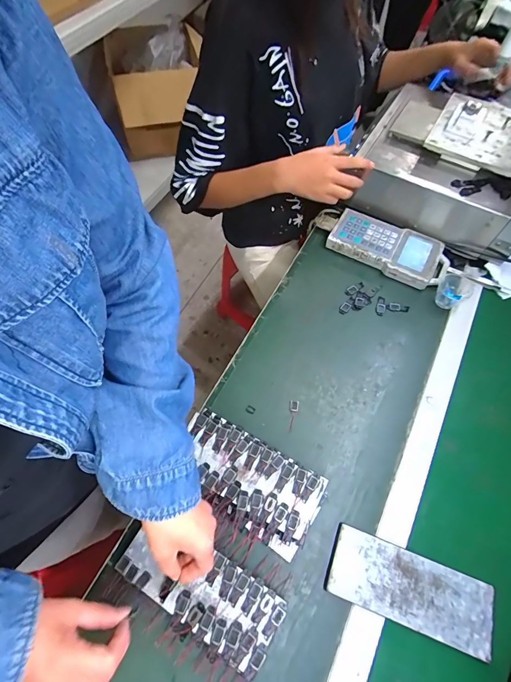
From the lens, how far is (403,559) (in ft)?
1.487

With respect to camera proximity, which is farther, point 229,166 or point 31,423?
point 229,166

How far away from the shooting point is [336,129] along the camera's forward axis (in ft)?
2.480

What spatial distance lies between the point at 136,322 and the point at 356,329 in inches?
15.74

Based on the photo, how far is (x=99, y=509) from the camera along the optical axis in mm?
626

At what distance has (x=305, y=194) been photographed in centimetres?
64.1

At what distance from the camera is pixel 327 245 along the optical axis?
68.3 cm

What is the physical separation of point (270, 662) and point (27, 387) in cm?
43.7

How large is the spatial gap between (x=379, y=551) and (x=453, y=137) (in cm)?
69.3

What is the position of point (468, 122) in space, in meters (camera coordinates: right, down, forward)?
(0.383, -0.392, 0.627)

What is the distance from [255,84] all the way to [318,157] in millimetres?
165

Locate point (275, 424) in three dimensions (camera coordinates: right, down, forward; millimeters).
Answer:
(30, 129, 537)

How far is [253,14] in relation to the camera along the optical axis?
0.546 metres

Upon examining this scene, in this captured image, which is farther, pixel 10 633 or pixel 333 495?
pixel 333 495

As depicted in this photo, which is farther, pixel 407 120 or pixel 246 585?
pixel 407 120

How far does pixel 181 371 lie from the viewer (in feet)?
1.352

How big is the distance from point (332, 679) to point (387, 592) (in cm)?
11.3

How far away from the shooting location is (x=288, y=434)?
1.745ft

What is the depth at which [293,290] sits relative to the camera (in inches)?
25.41

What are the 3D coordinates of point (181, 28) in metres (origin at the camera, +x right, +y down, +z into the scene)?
(-0.300, -1.273, 1.422)

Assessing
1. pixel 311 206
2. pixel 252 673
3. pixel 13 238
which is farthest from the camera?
pixel 311 206

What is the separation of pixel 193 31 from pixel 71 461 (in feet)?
5.286

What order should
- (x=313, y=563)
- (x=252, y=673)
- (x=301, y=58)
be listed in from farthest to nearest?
(x=301, y=58), (x=313, y=563), (x=252, y=673)
